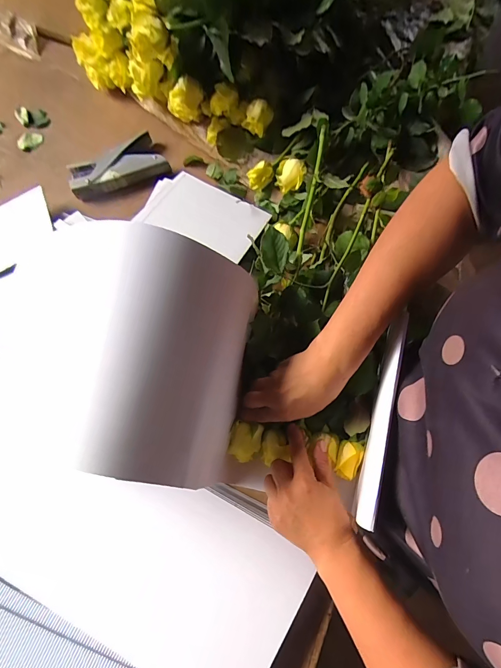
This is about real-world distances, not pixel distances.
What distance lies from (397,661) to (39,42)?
3.519 feet

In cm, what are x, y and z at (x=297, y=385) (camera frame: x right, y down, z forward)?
(5.0, 5.7, 32.9)

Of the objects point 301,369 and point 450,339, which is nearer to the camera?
point 450,339

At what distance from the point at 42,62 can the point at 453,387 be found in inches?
35.50

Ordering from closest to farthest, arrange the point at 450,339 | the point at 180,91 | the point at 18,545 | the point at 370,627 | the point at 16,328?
the point at 450,339
the point at 370,627
the point at 18,545
the point at 16,328
the point at 180,91

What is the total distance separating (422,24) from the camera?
0.73 meters

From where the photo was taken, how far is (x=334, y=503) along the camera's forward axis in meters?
0.30

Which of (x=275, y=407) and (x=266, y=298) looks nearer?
(x=275, y=407)

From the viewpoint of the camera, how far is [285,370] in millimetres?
351

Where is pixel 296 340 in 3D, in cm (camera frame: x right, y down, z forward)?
(6.0, 1.6, 40.9)

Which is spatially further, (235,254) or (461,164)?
(235,254)

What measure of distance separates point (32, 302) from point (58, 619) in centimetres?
39.8

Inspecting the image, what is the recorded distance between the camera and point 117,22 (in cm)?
64.8

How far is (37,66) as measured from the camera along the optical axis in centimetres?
76.4

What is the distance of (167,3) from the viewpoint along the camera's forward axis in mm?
592

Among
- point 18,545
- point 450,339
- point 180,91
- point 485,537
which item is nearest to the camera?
point 485,537

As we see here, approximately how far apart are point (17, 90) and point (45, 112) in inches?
2.85

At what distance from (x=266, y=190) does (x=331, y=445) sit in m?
0.43

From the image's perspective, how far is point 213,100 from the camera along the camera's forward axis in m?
0.60

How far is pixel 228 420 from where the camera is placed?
0.37 meters

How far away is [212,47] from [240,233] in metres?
0.24

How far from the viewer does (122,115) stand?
0.69m

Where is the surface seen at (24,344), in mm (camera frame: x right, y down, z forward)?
(-296, 27, 497)
